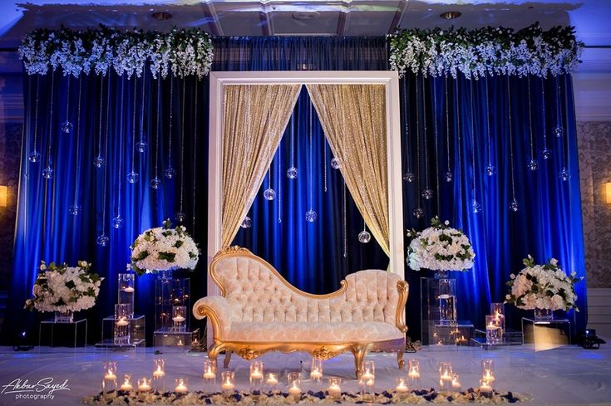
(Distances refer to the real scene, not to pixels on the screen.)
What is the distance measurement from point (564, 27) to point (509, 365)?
169 inches

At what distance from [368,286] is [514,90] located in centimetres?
343

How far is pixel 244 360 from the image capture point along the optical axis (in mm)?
6066

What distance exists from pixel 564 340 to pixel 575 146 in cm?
236

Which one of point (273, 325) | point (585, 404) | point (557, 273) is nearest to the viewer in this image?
point (585, 404)

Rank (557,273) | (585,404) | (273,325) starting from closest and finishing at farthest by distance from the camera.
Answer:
(585,404) → (273,325) → (557,273)

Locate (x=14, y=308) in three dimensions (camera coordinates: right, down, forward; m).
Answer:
(-3.39, 1.23, 7.25)

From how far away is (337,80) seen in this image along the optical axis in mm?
7281

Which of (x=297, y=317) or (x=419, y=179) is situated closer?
(x=297, y=317)

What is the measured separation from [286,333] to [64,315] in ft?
10.2

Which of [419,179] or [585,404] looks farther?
[419,179]

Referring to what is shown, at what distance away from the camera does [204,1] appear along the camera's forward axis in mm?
6777

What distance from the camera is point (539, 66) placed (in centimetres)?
747

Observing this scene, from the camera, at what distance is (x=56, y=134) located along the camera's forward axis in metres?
7.47

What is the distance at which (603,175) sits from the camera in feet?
26.8

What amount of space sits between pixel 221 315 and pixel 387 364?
1.65 meters

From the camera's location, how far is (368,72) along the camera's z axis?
7254 mm

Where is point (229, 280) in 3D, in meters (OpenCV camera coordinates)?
(-0.72, 0.74, 5.93)

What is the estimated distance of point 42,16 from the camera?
721cm

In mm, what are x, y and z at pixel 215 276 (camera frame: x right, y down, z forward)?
(-856, 697, 5941)

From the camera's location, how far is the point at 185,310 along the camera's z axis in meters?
6.80

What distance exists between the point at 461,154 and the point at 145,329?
14.1 feet
